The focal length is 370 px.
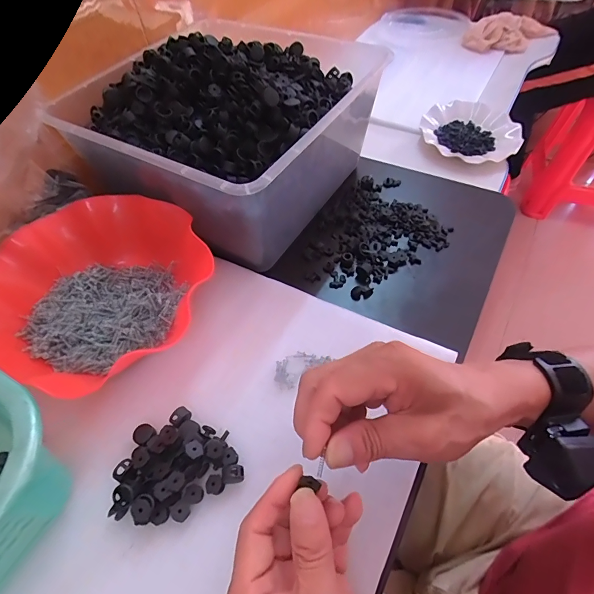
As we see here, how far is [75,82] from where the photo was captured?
1.440 ft

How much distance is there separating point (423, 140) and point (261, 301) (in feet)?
1.596

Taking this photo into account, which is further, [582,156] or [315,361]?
[582,156]

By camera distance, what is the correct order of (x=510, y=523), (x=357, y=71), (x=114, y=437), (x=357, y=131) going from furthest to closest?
1. (x=357, y=131)
2. (x=357, y=71)
3. (x=510, y=523)
4. (x=114, y=437)

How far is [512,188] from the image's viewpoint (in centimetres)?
171.2

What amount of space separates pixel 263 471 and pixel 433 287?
26.1 cm

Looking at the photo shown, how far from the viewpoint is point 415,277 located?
1.369 ft

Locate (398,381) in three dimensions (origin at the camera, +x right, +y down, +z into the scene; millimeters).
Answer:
(56, 47, 206)

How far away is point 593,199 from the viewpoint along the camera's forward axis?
138.8 centimetres

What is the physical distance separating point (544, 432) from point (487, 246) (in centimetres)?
25.1

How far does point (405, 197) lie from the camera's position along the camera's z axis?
0.490 metres

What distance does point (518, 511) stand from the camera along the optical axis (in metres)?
0.368

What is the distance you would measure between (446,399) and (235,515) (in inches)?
7.40

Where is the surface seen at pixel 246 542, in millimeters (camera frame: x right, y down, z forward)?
(-29, 140, 212)

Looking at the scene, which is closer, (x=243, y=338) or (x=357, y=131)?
(x=243, y=338)

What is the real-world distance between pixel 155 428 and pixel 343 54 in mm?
465

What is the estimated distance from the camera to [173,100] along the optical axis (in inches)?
15.21

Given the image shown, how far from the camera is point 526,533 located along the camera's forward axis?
35.8 centimetres

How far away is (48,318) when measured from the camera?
0.372m

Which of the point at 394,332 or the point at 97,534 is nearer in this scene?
the point at 97,534

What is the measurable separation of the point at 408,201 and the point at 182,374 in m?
0.349

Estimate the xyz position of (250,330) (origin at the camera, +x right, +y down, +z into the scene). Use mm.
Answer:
(-46, 34, 373)

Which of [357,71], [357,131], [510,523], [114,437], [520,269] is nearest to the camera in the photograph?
[114,437]
